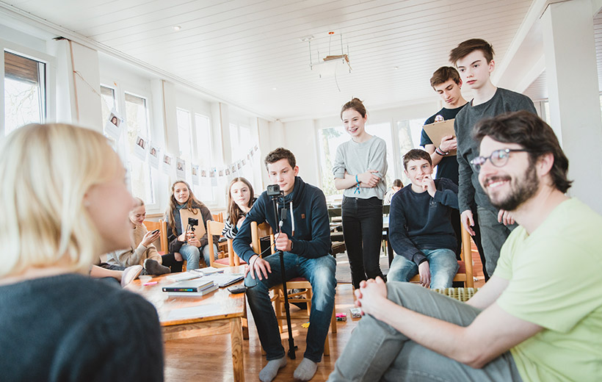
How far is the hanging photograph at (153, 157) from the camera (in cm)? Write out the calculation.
Edges: (153, 143), (153, 167)
Actual size ≈ 29.7 cm
Apparent size = 167 - 143 = 24 px
Focal length ≈ 390 px
Depth = focal length × actual size / apparent size = 390 × 29.7 / 24 = 482.6 cm
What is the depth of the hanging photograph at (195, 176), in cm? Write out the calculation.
Edges: (195, 164), (195, 185)
Actual size ≈ 30.9 cm
Apparent size = 185 - 164 = 21 px
Depth = focal length × actual size / apparent size = 390 × 30.9 / 21 = 573.9 cm
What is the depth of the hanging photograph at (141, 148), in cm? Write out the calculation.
Edges: (140, 136), (140, 159)
Actual size ≈ 27.0 cm
Apparent size = 159 - 136 = 23 px
Depth = focal length × actual size / apparent size = 390 × 27.0 / 23 = 457.8 cm
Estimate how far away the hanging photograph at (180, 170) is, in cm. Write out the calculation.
Edges: (180, 158), (180, 179)
Actual size ≈ 28.6 cm
Apparent size = 179 - 158 = 21 px
Depth = focal length × actual size / apparent size = 390 × 28.6 / 21 = 531.1 cm
